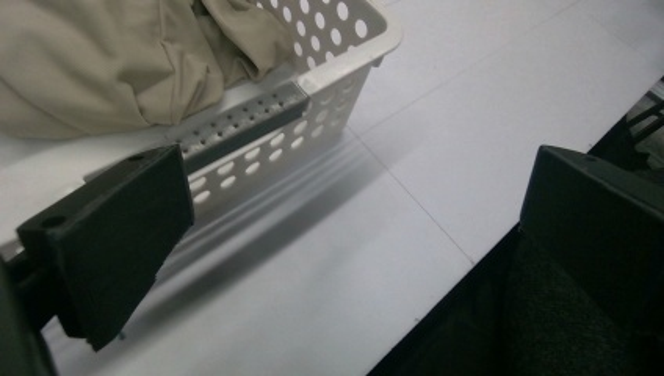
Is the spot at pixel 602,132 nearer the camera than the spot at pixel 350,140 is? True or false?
false
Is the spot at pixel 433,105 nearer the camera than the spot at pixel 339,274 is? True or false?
false
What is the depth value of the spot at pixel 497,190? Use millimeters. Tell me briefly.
225mm or so.
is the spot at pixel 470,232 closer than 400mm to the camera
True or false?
true
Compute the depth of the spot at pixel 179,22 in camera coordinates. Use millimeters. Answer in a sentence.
It's roughly 204mm from the lens.
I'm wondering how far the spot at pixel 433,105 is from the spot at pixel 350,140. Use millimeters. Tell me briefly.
About 72mm.
